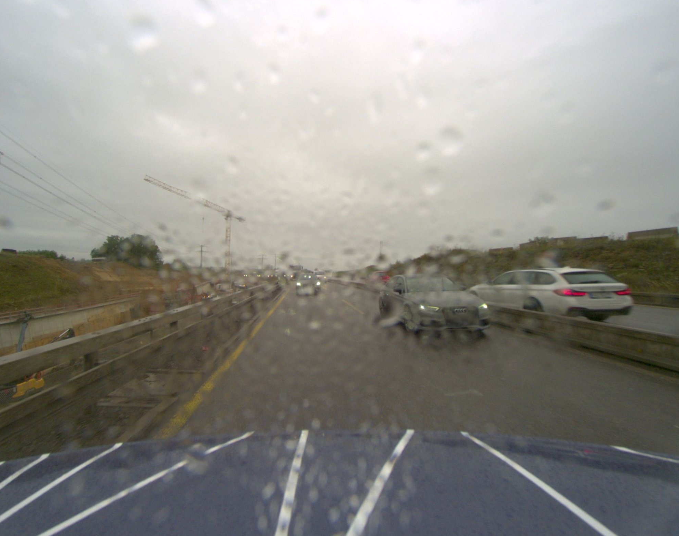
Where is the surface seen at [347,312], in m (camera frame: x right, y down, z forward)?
(0.22, 1.79, 12.65)

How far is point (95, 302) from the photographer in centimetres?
5134

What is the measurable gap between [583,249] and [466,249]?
24.7 meters

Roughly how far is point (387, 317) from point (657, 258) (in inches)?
853

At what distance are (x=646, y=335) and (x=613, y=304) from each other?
0.73 m

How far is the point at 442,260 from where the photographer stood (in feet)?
149

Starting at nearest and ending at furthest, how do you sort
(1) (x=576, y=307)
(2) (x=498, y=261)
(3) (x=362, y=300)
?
(1) (x=576, y=307)
(3) (x=362, y=300)
(2) (x=498, y=261)

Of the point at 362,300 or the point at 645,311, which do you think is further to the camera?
the point at 362,300

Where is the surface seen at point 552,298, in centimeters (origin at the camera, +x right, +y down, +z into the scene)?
(523, 77, 844)

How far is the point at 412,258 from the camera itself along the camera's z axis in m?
71.6

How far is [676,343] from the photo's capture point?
23.8ft

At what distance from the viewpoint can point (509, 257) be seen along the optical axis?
33320 mm

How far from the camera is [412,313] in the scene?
786 centimetres

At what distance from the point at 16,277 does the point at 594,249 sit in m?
74.6

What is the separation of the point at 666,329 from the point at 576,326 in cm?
145

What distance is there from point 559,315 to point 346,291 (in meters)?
17.4

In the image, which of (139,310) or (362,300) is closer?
(362,300)

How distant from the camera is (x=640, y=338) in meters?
7.76

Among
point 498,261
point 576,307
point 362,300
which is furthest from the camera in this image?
point 498,261

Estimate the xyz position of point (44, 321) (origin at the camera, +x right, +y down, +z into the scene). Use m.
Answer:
(-43.13, 7.82, 40.45)

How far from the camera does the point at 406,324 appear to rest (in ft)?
25.9

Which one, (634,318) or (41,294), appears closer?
(634,318)

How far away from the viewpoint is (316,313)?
1242 centimetres
